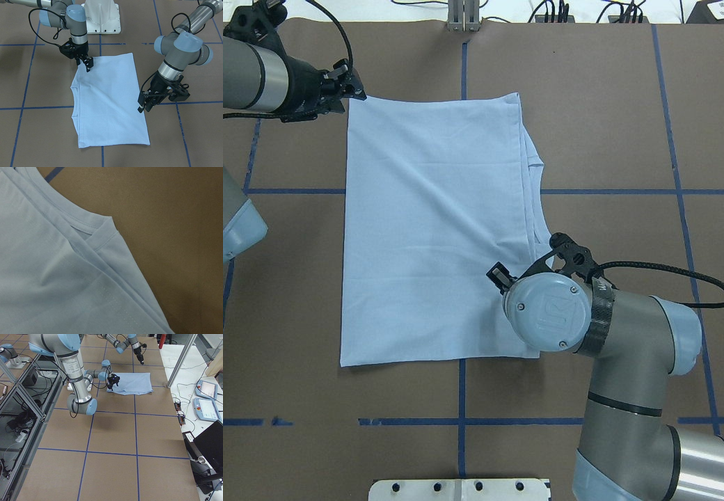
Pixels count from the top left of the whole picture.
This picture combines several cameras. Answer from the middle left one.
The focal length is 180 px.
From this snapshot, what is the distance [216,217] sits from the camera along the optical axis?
174 millimetres

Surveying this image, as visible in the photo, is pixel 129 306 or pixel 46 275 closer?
pixel 129 306

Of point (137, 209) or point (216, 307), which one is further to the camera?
point (137, 209)

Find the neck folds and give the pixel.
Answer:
(83, 228)

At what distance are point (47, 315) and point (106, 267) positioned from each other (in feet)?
0.27

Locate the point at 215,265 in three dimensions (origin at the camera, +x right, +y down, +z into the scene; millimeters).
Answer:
(99, 14, 166)

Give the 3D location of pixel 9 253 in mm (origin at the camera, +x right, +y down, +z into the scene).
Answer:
(-126, 3, 219)

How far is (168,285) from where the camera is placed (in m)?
0.17

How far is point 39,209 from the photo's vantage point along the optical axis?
0.728 ft

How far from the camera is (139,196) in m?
0.20

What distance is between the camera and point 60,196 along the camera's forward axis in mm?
221

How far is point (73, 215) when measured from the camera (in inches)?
8.31

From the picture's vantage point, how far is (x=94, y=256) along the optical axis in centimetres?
19.2

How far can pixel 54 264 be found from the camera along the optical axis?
20.2cm

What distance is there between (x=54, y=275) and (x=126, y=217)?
0.340 ft

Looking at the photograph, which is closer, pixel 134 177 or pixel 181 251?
pixel 181 251

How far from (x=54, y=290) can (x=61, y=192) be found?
120 millimetres

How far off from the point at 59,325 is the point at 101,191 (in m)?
0.16
